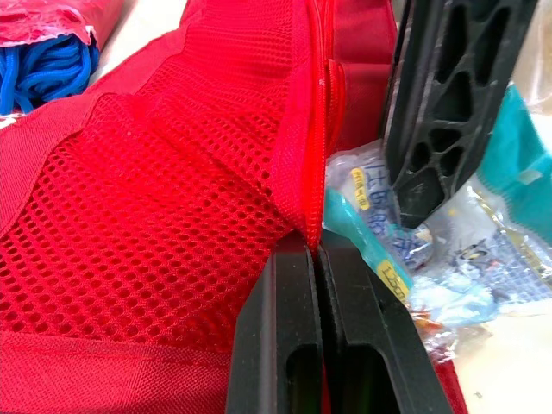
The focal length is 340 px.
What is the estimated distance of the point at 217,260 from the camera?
10.1cm

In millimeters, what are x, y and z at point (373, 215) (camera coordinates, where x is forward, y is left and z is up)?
(109, -31, -3)

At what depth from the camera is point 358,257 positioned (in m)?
0.07

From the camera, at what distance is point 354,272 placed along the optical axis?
2.71 inches

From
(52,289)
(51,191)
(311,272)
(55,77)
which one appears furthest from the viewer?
(55,77)

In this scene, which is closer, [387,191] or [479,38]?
[479,38]

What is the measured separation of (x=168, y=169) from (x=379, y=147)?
0.07 meters

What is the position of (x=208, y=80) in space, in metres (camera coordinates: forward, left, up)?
(0.151, 0.031, 0.056)

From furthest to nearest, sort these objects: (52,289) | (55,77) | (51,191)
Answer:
1. (55,77)
2. (51,191)
3. (52,289)

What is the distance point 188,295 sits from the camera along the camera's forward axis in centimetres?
9.6

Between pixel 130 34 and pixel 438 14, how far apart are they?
0.37 m

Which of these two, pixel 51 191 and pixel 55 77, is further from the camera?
pixel 55 77

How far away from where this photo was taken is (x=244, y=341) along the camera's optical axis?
2.37 inches

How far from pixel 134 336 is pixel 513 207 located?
0.375 feet

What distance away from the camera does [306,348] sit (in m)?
0.06

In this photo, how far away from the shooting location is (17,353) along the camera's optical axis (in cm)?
9.0

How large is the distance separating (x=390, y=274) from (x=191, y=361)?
0.06 m

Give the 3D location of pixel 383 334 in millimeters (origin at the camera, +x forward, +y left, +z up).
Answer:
(57, -18, -22)

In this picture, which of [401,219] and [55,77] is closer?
[401,219]

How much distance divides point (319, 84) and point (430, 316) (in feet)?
0.26

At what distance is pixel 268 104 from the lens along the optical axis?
12.8 centimetres

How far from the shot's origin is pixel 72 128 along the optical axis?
0.14 meters
